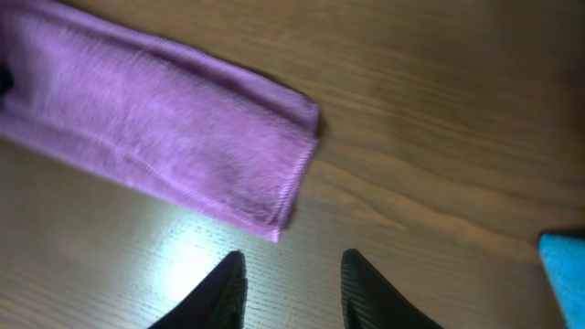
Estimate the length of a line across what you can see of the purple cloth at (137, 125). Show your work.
True span ≈ 12.4 cm
Edge pixels: (117, 181), (170, 41)
Apparent span = √((170 - 117)² + (181 - 41)²) = 150 px
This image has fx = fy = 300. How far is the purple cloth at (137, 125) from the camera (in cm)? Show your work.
Distance from the camera = focal length × true span / apparent span = 300 × 12.4 / 150 = 24.8 cm
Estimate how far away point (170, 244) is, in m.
0.247
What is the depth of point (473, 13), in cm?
21.8
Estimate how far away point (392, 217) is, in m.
0.230
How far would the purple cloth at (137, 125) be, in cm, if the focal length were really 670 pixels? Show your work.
Distance from the camera = focal length × true span / apparent span = 670 × 12.4 / 150 = 55.4 cm
